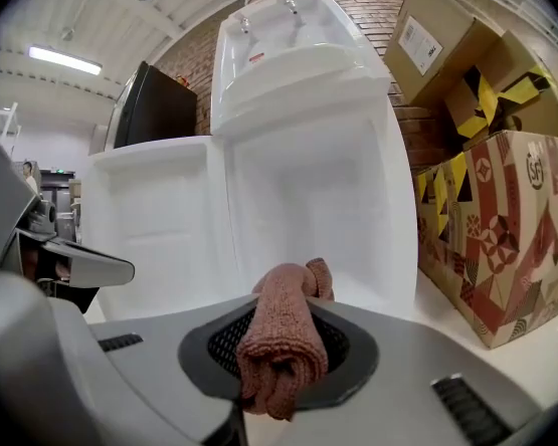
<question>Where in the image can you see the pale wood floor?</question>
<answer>not found</answer>
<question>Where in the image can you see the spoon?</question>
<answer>spoon not visible</answer>
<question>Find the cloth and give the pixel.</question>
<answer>(279,339)</answer>
